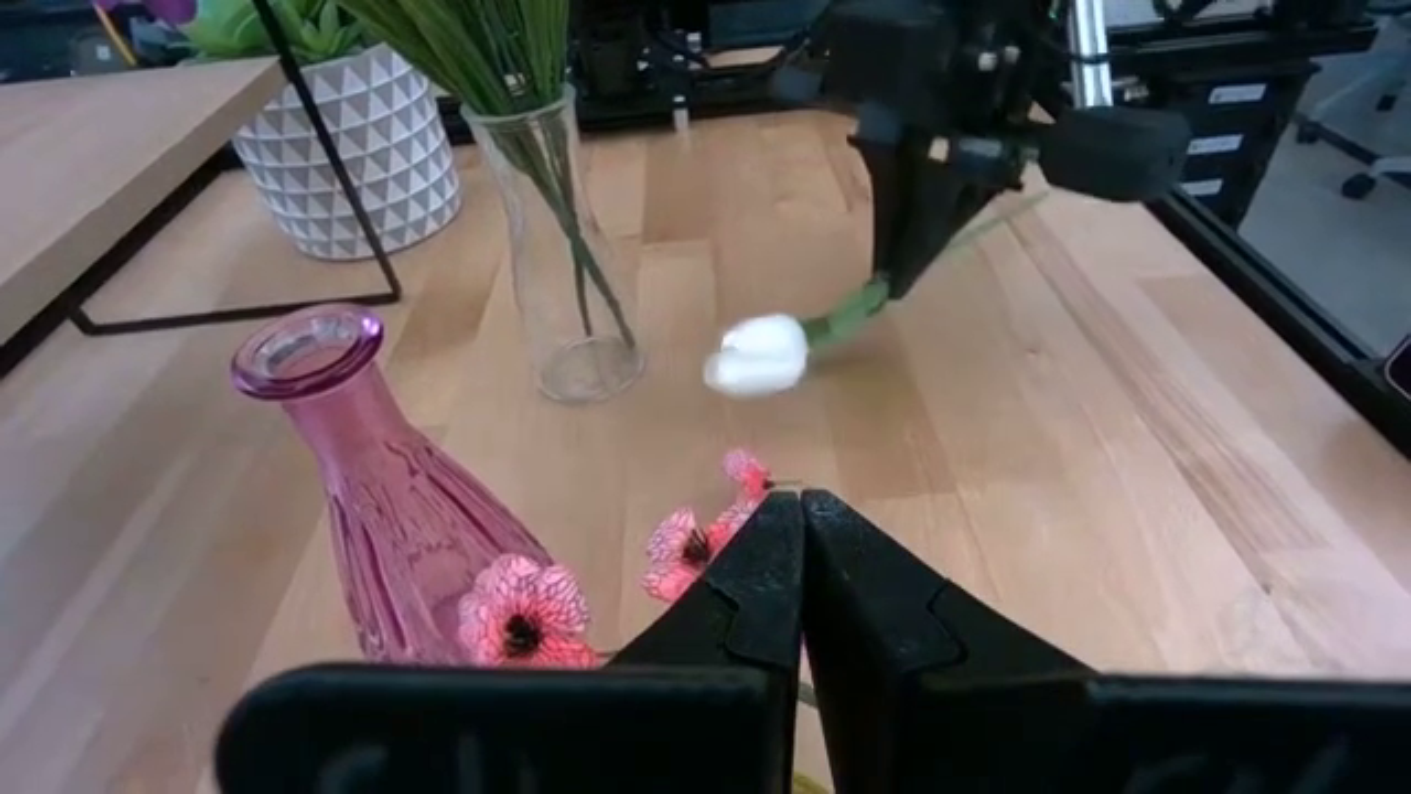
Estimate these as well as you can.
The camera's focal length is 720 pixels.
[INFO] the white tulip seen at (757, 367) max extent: 0.05 meters
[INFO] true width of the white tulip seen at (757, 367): 0.04 meters
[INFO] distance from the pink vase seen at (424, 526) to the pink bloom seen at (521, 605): 0.05 meters
